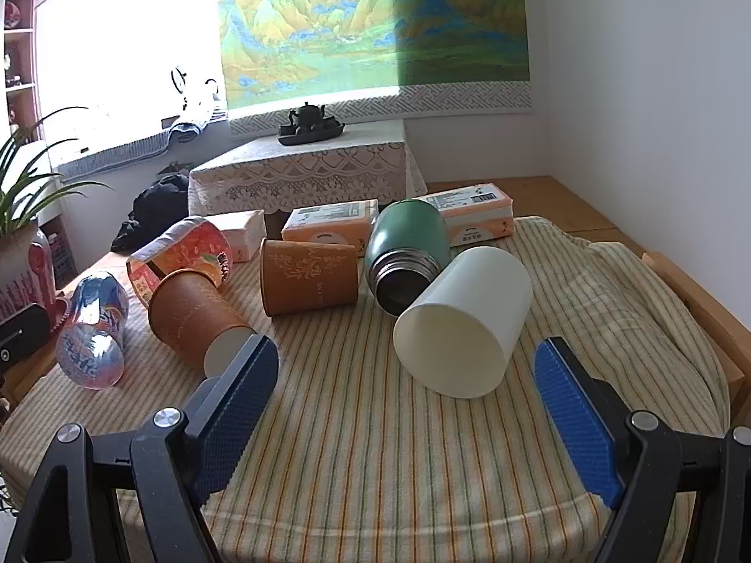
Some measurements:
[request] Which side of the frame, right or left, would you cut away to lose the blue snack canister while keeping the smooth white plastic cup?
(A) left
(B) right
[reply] (A) left
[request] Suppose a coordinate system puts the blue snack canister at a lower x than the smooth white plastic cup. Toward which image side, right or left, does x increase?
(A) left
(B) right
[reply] (B) right
